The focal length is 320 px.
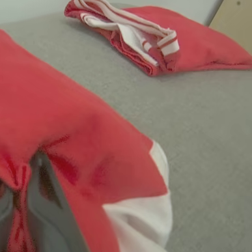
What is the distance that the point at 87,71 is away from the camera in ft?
1.22

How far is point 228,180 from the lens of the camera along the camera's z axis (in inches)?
12.16

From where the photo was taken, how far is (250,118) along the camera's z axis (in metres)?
0.42

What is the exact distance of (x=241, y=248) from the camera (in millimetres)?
253

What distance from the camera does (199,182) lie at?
0.29 metres

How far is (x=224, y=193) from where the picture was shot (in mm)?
292

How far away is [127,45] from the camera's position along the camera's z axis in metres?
0.39

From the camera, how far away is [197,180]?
288mm

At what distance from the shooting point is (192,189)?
0.908 ft
